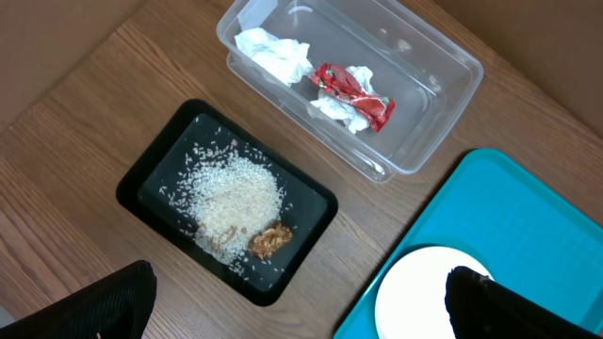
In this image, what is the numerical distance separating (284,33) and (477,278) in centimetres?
49.0

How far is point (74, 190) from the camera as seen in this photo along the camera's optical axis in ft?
1.481

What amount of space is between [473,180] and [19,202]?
688mm

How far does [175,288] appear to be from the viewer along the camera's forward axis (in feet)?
1.443

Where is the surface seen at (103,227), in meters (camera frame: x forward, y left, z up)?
(0.446, 0.294, -0.084)

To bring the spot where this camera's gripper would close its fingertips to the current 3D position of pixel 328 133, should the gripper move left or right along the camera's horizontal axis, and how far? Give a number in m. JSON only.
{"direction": "right", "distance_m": 0.039}

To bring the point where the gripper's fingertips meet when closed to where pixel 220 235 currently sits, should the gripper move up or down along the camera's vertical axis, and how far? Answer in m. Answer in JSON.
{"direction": "down", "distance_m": 0.063}

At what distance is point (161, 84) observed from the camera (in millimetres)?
477

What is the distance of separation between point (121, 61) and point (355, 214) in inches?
17.24

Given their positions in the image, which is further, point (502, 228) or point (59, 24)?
point (502, 228)

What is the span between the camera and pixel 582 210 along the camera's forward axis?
48.2cm

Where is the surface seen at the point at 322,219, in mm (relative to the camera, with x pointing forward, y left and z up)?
(460, -30, -74)

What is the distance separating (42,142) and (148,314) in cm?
51.1

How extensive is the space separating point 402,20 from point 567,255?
438 millimetres

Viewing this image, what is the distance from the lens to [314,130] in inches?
18.68

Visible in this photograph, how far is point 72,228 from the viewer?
17.50 inches

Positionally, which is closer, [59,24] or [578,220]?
[59,24]

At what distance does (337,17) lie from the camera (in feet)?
1.626

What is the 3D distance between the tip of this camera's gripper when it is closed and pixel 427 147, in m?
0.344

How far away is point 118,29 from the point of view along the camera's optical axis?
0.486 meters

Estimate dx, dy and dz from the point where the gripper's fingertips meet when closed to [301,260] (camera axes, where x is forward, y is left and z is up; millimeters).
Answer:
(349, 0, -97)

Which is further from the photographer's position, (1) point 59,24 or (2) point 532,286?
(2) point 532,286

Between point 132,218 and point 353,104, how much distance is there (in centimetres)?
36.4

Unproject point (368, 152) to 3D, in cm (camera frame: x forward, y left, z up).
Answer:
(40.3, -8.7, 2.4)

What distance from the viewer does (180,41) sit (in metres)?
0.487
